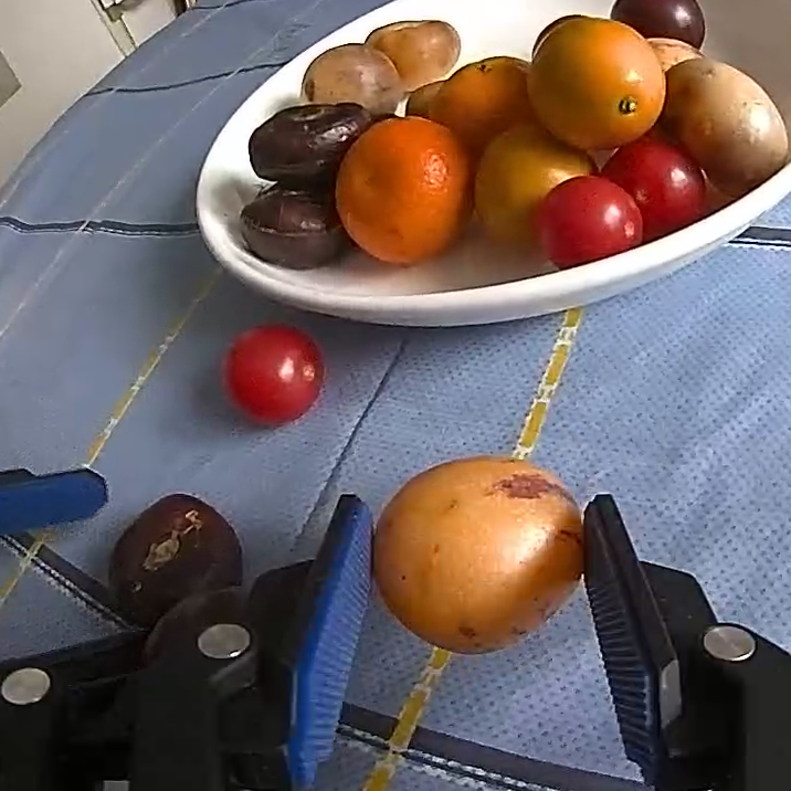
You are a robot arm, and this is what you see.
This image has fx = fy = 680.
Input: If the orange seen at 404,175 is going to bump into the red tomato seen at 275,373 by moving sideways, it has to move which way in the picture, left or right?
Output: left
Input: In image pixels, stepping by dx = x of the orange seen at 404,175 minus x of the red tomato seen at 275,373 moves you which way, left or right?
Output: right
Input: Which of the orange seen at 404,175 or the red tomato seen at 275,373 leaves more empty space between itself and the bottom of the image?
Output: the orange
